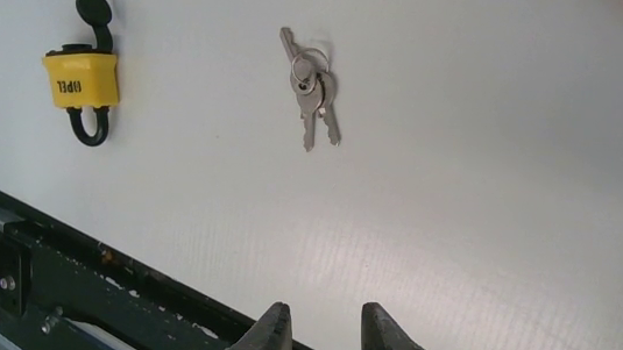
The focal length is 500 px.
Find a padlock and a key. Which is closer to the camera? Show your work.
Padlock: pixel (80, 65), depth: about 32.8 cm
Key: pixel (327, 80), depth: about 26.8 cm
Compare the depths: 26.8 < 32.8
Answer: key
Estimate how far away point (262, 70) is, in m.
0.288
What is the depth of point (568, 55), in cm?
21.1
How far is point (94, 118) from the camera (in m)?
0.364
